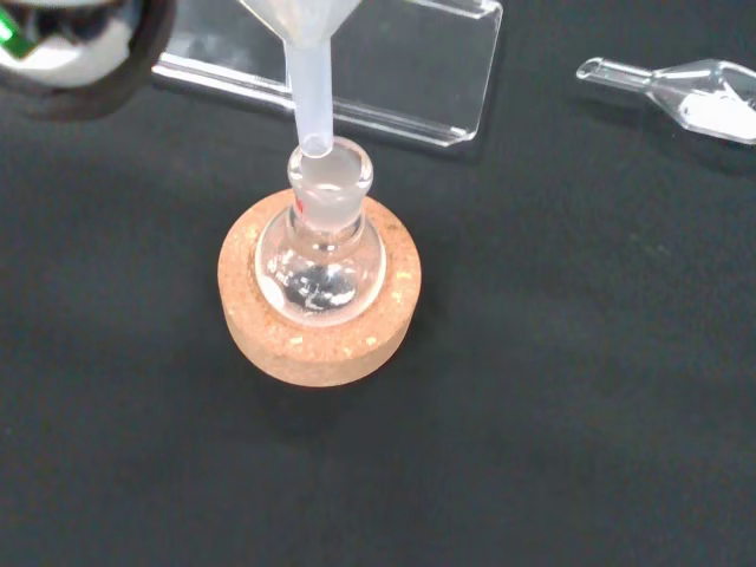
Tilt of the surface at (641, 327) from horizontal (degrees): 0
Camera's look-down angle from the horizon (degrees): 62
